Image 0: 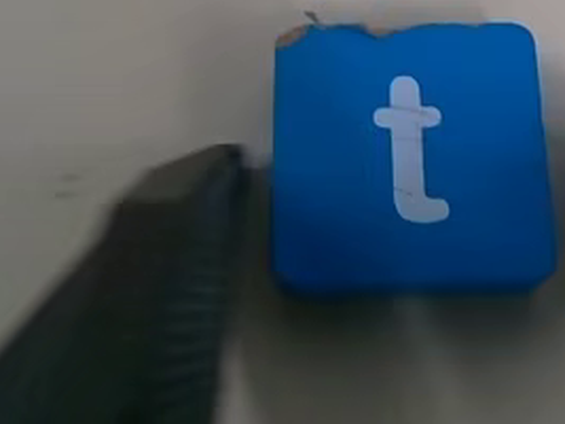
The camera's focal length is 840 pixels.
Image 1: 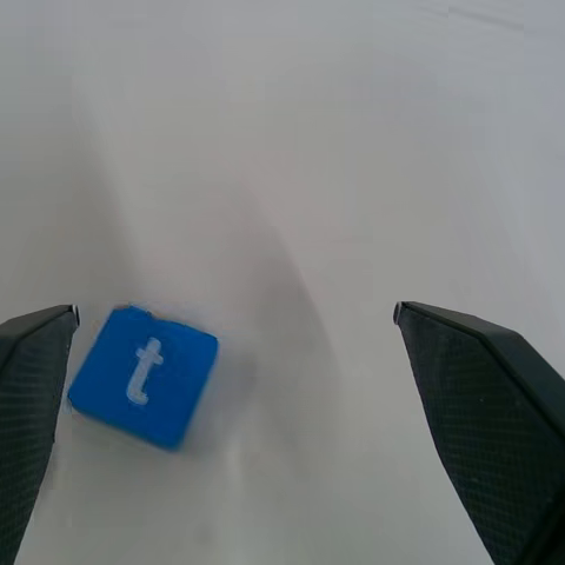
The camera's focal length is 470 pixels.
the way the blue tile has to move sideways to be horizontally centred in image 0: left.
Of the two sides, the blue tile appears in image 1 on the left.
